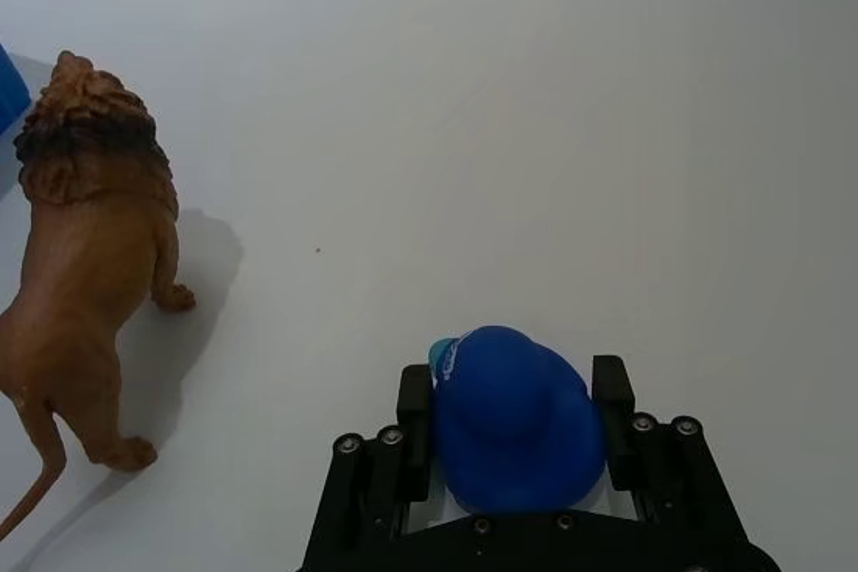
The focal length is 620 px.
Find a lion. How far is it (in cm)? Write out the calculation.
Pixel: (80, 247)
Edges: (98, 69), (98, 463)
Size in pixels = 463 − 69 = 394 px
True size ≈ 9.7 cm
Depth = focal length × true size ÷ size in pixels = 620 × 9.7 ÷ 394 = 15.3 cm
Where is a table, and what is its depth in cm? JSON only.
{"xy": [654, 89], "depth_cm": 27.7}
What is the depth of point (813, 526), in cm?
16.8
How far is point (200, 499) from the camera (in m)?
0.158
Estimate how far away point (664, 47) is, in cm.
29.7
